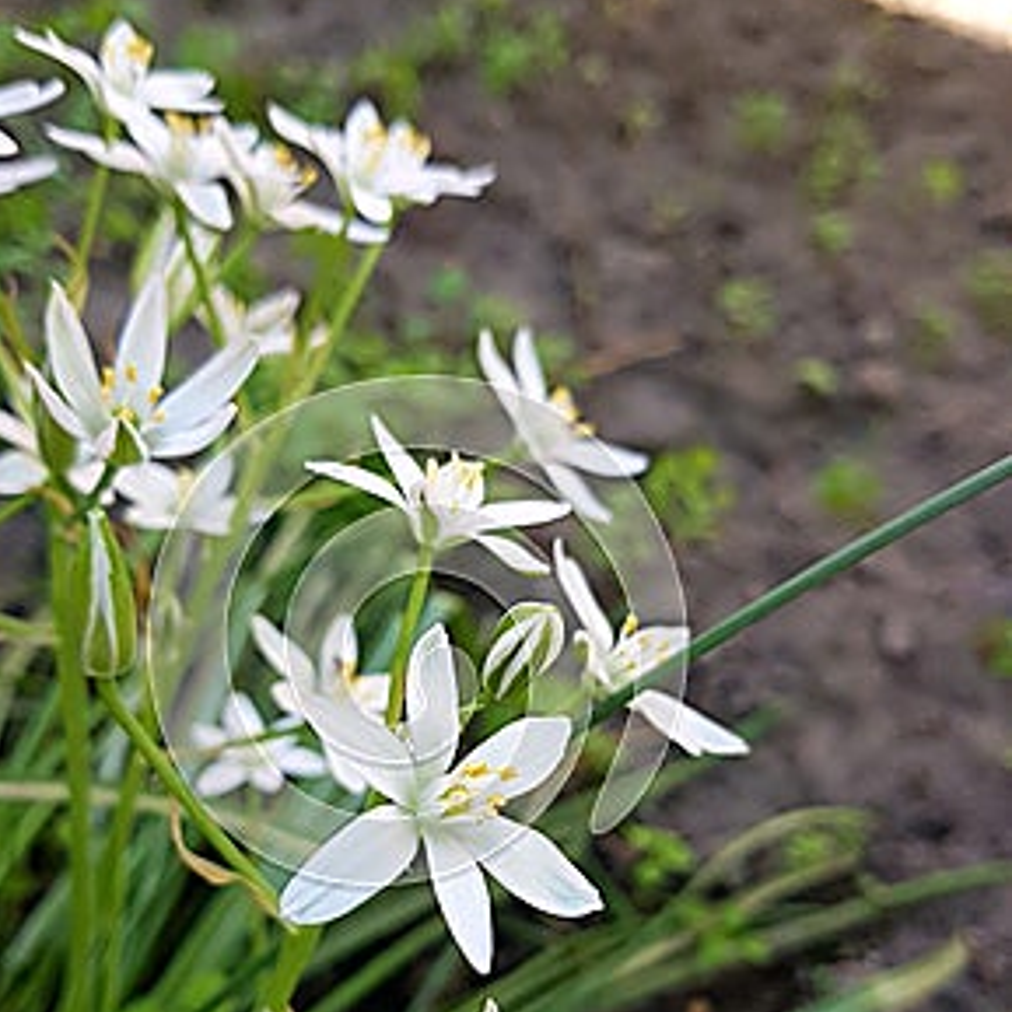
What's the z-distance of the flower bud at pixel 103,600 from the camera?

29.6cm.

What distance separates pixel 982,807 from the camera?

53.7cm.

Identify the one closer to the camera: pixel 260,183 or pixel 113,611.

Pixel 113,611.

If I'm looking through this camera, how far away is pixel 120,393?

30.6cm.

